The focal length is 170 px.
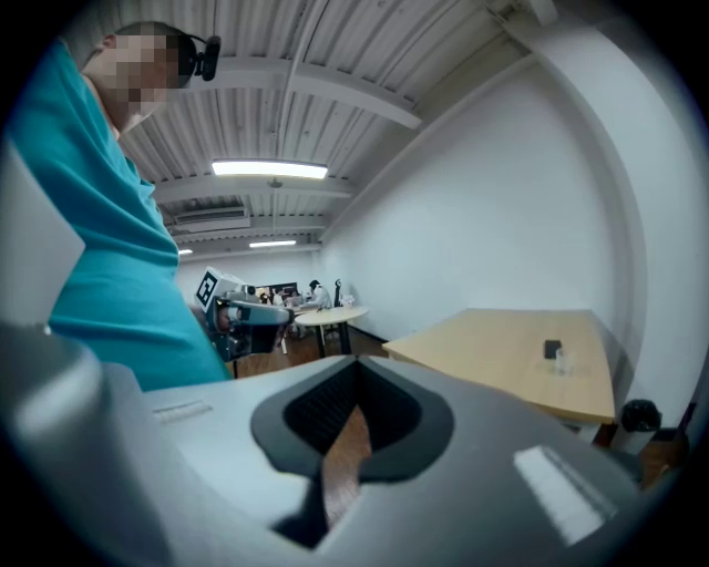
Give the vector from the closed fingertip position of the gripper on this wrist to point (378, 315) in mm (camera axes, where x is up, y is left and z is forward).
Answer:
(-593, -416, 2734)

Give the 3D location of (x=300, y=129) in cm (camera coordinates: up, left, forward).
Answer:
(176.1, 63.7, 153.1)

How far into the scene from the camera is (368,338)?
10.249 feet

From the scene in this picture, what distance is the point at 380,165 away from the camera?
2032 mm

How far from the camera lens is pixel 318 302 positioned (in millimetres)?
3227

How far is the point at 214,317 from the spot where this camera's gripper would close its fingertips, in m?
0.262

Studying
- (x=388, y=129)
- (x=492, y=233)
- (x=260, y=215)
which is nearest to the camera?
(x=492, y=233)

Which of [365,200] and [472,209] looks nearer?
[472,209]

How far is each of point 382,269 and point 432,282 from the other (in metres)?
0.955

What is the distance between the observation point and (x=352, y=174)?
2.673m

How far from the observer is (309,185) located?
97.16 inches

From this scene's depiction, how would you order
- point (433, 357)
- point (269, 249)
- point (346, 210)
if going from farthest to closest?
point (269, 249) > point (346, 210) > point (433, 357)

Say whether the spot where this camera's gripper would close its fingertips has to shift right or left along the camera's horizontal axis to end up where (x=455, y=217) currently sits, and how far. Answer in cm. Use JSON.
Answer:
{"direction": "right", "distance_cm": 94.6}

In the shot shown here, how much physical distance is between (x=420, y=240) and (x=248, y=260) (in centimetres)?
523.7

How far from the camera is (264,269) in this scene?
201.14 inches

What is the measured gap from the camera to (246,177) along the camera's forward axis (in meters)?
1.946

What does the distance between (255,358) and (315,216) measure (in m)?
3.738

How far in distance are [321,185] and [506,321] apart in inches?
116.06

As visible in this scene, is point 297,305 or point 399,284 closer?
point 399,284

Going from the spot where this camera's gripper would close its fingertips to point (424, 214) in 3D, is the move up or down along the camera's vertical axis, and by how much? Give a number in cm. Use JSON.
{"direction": "up", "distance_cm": 75.5}

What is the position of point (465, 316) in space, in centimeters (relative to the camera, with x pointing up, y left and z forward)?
(-29.6, -85.7, 113.4)

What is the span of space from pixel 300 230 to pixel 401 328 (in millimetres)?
4600

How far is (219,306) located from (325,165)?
182.2 centimetres

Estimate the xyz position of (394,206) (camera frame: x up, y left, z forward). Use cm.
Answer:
(96.0, -53.9, 210.9)

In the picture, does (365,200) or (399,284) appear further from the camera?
(365,200)

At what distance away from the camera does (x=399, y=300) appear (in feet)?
7.501

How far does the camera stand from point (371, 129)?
166.5 centimetres
